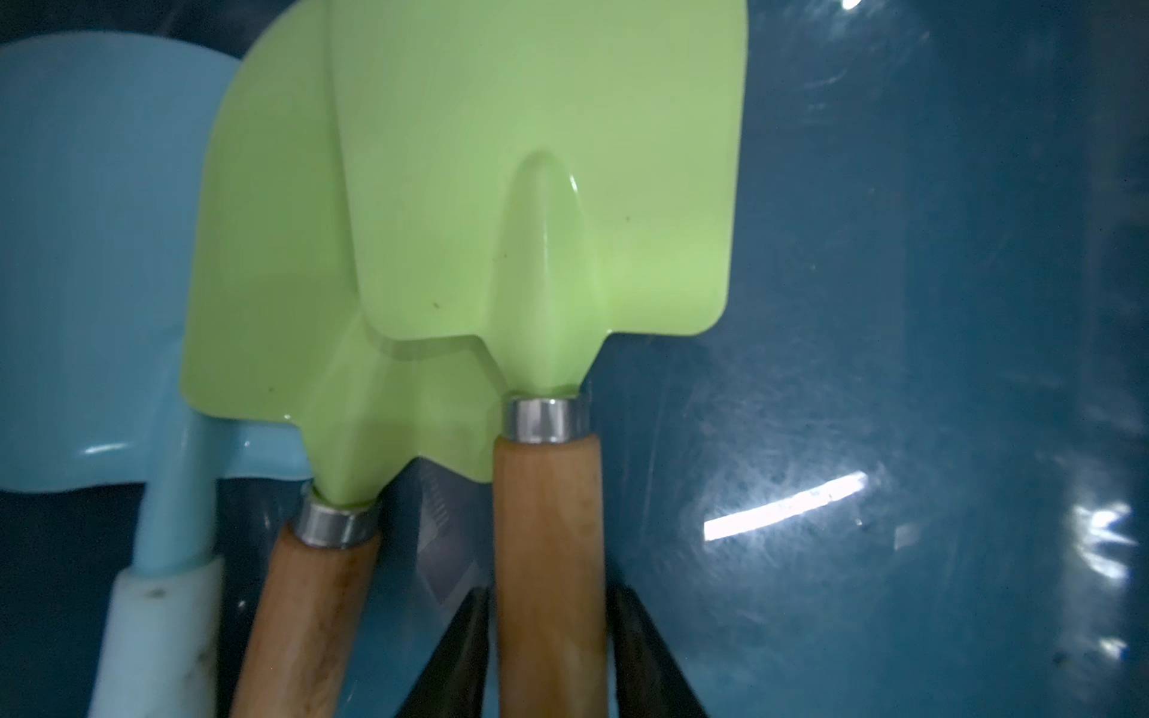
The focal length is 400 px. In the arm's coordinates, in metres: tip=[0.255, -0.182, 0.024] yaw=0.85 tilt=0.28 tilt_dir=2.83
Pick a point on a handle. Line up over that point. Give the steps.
Handle: pixel (548, 559)
Going straight down, the gripper lands at: (557, 575)
Offset right in the picture ~ 0.000 m
Offset up in the picture ~ 0.018 m
Picture right, in the arm's axes = (cos(yaw), sin(yaw)) = (cos(0.85), sin(0.85)) = (0.660, 0.751)
Picture up, in the arm's axes = (-sin(yaw), cos(yaw)) = (-0.751, 0.660)
Move = offset right * picture right + offset up * picture up = 0.000 * (0.660, 0.751) + 0.018 * (-0.751, 0.660) = (-0.014, 0.012) m
Target = tip + move = (0.255, -0.182) + (-0.014, 0.012) = (0.241, -0.170) m
Length of the move = sqrt((-0.014)**2 + 0.012**2) = 0.018 m
Already lined up (within 0.02 m)? 0.018 < 0.02, so yes
